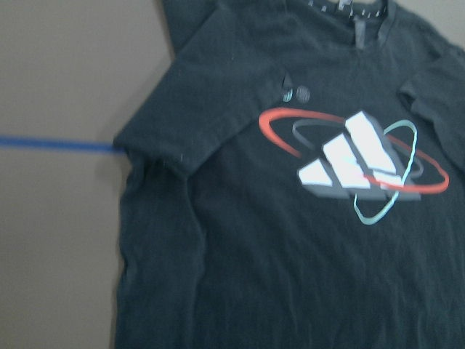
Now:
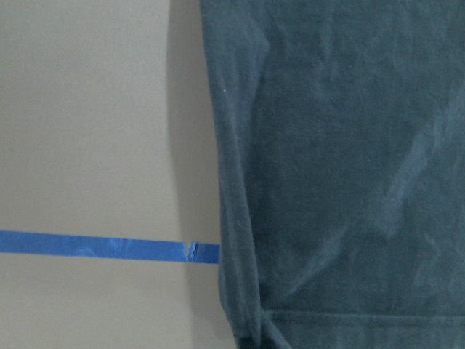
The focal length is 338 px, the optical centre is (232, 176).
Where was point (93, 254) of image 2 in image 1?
out of view
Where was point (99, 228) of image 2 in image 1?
out of view
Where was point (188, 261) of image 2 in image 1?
out of view
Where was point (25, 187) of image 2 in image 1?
out of view
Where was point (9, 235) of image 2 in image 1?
out of view
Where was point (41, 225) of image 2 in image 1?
out of view
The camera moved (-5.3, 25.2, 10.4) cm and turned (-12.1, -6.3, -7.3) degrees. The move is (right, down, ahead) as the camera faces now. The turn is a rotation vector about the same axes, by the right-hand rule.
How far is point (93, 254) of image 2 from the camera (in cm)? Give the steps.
In image 1: out of view, so can't triangulate
Depth by eye ≈ 16.3 cm
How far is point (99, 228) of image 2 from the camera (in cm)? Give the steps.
In image 1: out of view, so can't triangulate
Depth by eye ≈ 16.5 cm
